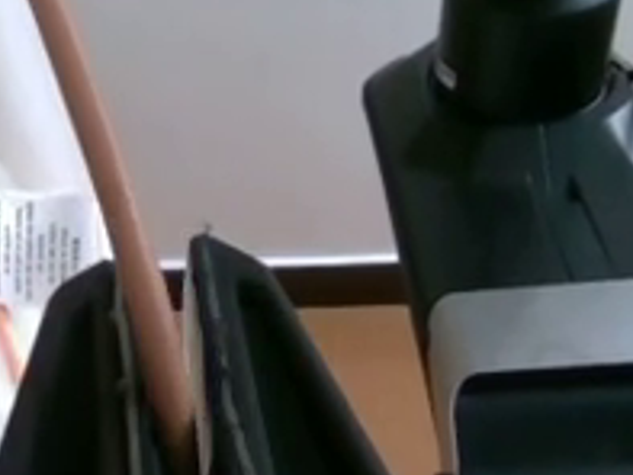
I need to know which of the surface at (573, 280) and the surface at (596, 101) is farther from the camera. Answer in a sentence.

Depth comparison of the surface at (573, 280) and the surface at (596, 101): the farther is the surface at (596, 101).

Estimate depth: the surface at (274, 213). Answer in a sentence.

The depth of the surface at (274, 213) is 1.61 m.

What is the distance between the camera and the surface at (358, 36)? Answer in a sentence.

The surface at (358, 36) has a depth from the camera of 1.46 m.

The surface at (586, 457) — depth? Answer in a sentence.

The camera's distance to the surface at (586, 457) comes out to 0.45 m.

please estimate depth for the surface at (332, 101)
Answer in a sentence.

The estimated depth of the surface at (332, 101) from the camera is 1.51 m.

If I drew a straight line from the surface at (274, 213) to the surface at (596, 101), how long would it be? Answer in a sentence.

In the real scene, the surface at (274, 213) and the surface at (596, 101) are separated by 1.05 m, point to point.

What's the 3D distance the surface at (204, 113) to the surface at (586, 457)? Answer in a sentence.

From the surface at (204, 113) to the surface at (586, 457) it is 1.12 m.

